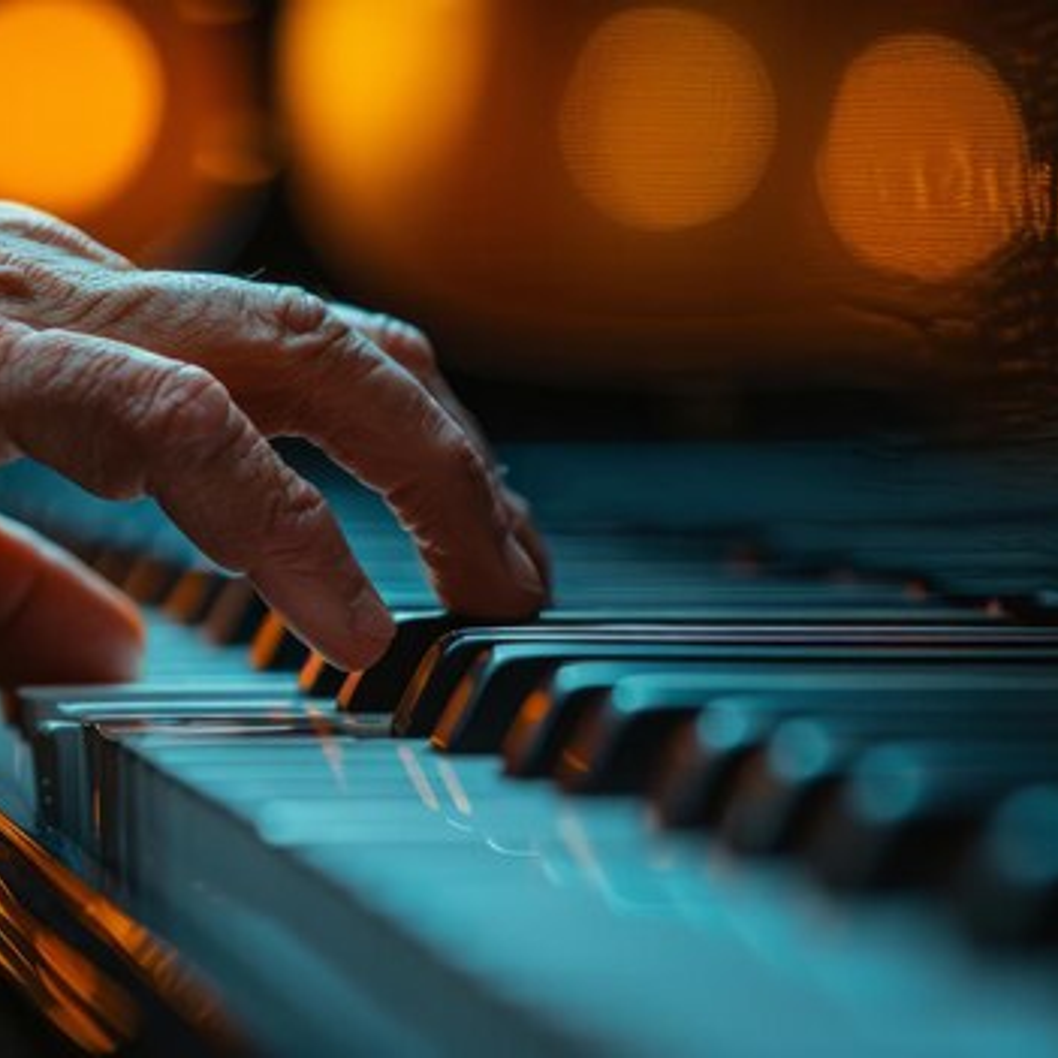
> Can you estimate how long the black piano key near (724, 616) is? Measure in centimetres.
8.6 cm
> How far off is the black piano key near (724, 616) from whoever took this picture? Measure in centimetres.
54.3 cm
